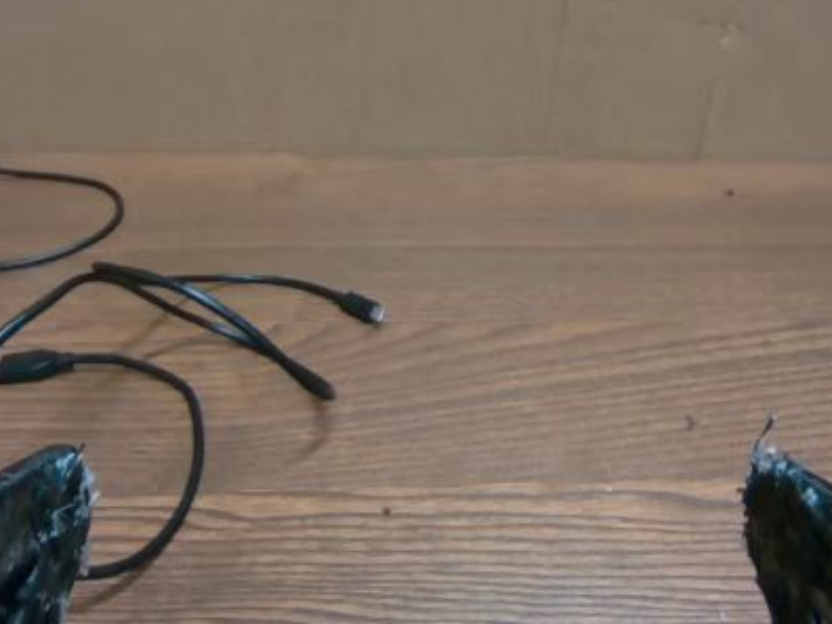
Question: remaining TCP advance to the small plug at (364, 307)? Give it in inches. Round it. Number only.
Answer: 11

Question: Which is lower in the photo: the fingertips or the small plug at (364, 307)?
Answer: the fingertips

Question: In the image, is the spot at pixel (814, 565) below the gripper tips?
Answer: yes

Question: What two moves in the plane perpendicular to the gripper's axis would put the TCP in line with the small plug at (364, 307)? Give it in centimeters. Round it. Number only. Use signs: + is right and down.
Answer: -4, 14

